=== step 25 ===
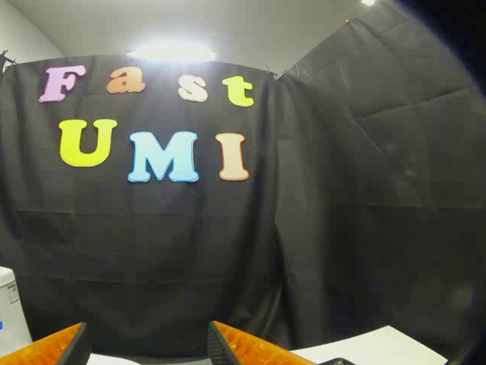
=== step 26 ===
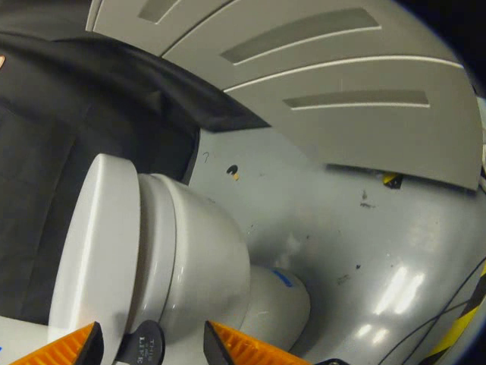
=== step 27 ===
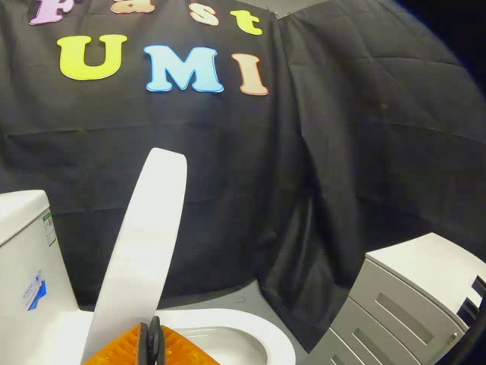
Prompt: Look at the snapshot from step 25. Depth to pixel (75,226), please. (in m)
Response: 0.964

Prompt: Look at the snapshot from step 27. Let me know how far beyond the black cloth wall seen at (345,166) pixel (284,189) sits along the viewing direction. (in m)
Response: 0.186

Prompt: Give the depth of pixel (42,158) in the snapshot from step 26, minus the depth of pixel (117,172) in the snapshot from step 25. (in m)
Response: -0.365

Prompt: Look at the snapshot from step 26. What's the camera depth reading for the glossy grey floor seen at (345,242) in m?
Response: 0.426

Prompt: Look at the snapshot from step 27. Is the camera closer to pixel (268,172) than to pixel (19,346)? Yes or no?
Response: No

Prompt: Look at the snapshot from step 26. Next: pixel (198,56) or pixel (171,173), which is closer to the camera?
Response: pixel (198,56)

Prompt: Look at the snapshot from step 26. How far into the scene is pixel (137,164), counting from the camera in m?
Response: 0.977

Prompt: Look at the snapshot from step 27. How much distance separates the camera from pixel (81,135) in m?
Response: 0.826

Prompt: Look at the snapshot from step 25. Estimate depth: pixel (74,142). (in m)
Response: 1.069

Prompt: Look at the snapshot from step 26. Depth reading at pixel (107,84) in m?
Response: 0.882

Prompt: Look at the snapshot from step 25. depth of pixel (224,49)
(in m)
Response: 1.979

